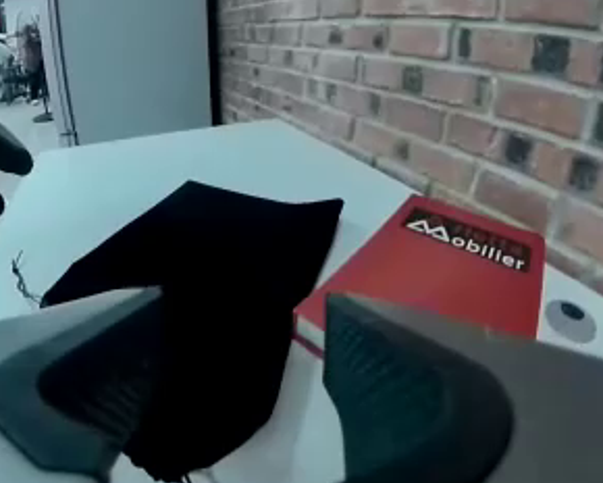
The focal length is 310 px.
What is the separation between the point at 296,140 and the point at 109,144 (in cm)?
42.2

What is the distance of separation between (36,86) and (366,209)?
472.5cm

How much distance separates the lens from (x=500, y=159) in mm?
372

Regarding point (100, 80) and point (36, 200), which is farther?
point (100, 80)

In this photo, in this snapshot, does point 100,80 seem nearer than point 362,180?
No

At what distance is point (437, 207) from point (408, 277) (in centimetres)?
13.9

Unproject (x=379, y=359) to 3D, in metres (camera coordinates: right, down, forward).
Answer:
(0.020, 0.030, 0.082)

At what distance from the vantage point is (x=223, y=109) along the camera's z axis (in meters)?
1.091

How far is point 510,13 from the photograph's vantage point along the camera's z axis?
0.276 meters

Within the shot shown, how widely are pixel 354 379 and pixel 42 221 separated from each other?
0.443m

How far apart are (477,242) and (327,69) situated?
1.432 feet

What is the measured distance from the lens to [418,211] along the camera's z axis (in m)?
0.374

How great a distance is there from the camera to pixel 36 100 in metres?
3.245

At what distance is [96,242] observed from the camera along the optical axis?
1.092 feet

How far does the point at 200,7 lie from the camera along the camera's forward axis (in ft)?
2.574

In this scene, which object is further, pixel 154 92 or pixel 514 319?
pixel 154 92

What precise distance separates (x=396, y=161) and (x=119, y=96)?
0.853m

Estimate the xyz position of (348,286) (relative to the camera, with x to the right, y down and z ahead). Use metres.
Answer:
(0.039, 0.038, 0.278)

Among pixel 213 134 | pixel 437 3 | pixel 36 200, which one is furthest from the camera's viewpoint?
pixel 213 134

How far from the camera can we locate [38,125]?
269.5cm

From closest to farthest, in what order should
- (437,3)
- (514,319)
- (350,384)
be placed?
(350,384)
(514,319)
(437,3)

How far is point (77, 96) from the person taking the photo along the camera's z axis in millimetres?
736

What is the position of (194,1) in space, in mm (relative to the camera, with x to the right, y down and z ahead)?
(-329, -754, 761)
